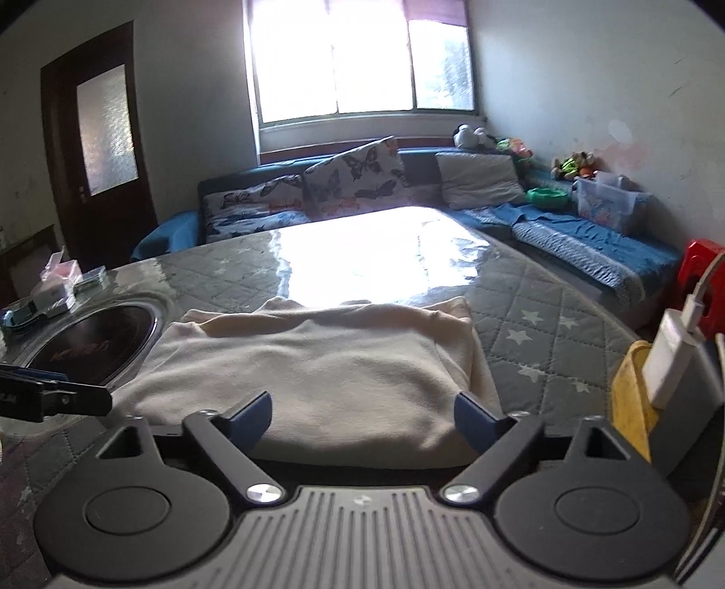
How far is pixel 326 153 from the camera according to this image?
2.245 meters

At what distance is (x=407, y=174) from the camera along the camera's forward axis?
6.774 feet

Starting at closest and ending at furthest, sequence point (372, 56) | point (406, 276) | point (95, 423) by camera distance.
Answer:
point (95, 423)
point (406, 276)
point (372, 56)

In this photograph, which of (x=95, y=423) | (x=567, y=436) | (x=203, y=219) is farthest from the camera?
(x=203, y=219)

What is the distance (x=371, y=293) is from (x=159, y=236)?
1397 millimetres

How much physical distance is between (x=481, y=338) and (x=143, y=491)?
26.9 centimetres

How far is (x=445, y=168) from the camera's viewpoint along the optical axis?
2.058 metres

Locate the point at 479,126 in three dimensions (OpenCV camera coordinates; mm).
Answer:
(1116, -1794, 2723)

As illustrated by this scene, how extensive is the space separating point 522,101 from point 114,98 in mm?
3231

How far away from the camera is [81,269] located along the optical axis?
1.893 meters

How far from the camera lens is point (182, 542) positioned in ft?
0.125

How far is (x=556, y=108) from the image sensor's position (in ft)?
5.936

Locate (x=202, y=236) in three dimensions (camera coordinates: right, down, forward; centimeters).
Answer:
(-92.8, -44.7, 175.6)

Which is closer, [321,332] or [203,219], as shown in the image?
[321,332]

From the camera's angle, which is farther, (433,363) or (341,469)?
(433,363)

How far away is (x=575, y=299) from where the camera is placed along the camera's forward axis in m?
0.314

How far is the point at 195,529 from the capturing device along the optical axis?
0.136 feet

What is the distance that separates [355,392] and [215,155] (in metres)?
2.190

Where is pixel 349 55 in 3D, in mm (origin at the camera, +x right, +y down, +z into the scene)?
(-122, -2256, 2298)

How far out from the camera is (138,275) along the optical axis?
20.40 inches

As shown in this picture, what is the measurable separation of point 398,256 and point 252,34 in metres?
2.901

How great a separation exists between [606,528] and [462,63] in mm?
3616
